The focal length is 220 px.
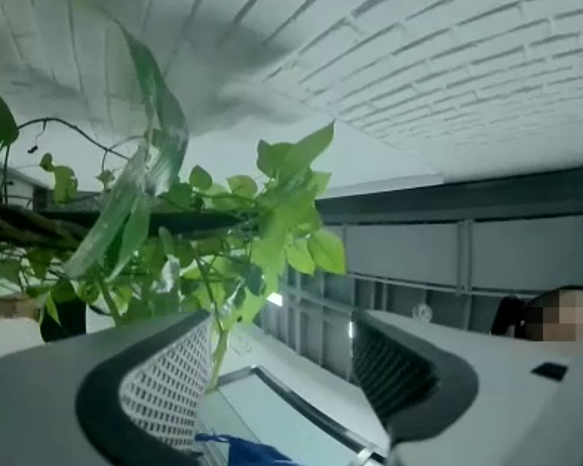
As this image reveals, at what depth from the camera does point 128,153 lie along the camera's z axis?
2.712 feet

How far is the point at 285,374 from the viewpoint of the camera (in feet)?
11.15

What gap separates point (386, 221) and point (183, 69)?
2.46 meters

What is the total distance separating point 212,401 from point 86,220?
3709 millimetres

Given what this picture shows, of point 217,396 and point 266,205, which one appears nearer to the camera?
point 266,205

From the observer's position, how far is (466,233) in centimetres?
169.1

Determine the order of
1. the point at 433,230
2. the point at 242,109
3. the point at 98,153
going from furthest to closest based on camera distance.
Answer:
the point at 433,230 > the point at 98,153 > the point at 242,109

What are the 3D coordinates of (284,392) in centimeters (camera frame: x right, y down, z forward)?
(-9.8, 237.7, 301.9)

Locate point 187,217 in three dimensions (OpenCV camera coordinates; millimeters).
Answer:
(-277, -38, 563)

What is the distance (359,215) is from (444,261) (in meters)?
1.27

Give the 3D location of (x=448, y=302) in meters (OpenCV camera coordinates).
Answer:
(1.673, 0.777, 2.114)

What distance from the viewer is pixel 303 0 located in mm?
228

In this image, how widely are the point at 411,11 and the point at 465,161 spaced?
4.061ft

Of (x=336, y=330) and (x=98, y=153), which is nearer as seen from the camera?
(x=98, y=153)

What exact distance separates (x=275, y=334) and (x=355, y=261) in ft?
9.28

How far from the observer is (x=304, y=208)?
1.367ft

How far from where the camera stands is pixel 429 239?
6.445 ft

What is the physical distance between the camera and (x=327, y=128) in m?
0.46

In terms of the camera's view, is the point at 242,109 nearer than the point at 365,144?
Yes

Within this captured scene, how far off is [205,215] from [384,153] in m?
0.89

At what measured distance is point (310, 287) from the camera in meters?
3.77

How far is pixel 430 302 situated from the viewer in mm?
2266

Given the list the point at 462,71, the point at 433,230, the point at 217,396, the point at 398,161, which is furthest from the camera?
the point at 217,396
